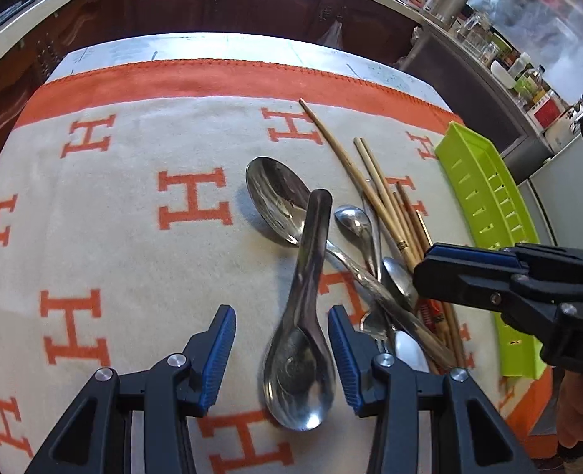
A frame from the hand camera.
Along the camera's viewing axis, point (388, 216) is 185 mm out.
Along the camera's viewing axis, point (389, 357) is 77 mm out.
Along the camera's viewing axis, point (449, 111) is 384 mm out.
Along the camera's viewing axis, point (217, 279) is 138 mm out.
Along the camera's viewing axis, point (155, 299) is 122 mm out.
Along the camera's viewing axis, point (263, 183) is 150 mm out.
